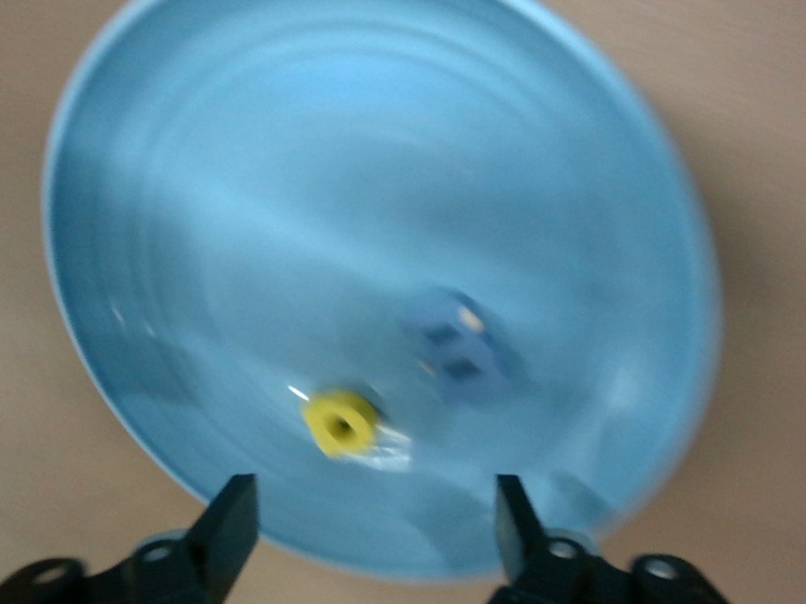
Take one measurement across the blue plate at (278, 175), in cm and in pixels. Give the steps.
Physical size: about 20.3 cm
Edge pixels: (57, 290), (717, 290)
Size in the image = 717 - 57 = 660 px
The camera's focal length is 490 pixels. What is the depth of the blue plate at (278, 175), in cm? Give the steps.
Depth = focal length * physical size / size in the image = 490 * 20.3 / 660 = 15.1 cm
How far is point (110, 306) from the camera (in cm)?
16.9
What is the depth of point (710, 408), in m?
0.151
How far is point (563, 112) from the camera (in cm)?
11.5
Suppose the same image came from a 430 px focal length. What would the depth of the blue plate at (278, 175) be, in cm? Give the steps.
Depth = focal length * physical size / size in the image = 430 * 20.3 / 660 = 13.2 cm
